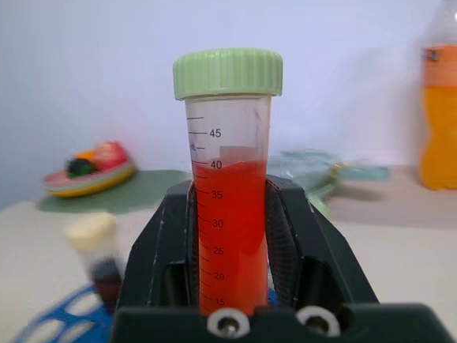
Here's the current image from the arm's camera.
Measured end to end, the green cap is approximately 3.0 centimeters.
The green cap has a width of 1.1 centimeters.
